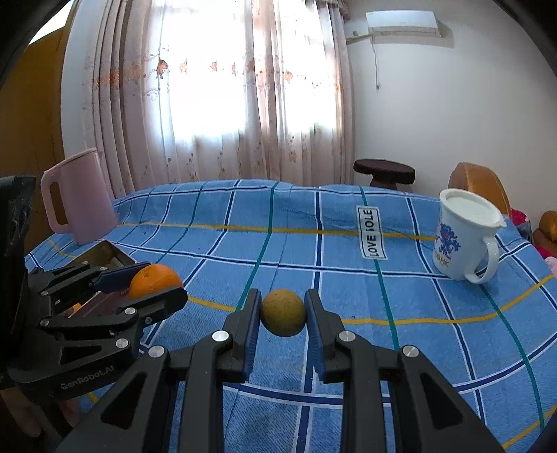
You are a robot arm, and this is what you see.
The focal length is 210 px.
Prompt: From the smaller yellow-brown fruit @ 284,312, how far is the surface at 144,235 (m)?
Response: 0.380

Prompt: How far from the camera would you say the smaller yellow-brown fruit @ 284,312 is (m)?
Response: 0.105

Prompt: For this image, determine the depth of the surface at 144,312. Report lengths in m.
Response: 0.105

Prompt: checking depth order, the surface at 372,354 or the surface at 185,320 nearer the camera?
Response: surface at 372,354

